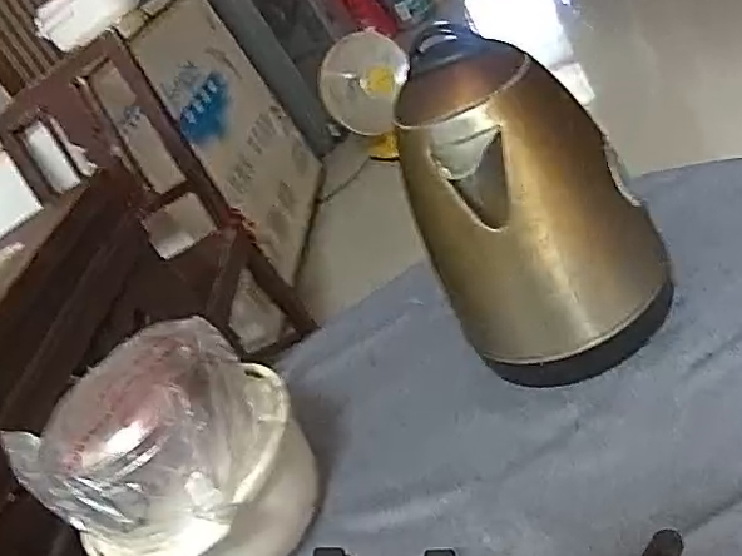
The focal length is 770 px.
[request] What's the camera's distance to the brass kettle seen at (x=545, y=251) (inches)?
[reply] 18.4in.
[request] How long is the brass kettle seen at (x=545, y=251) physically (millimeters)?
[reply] 256mm.
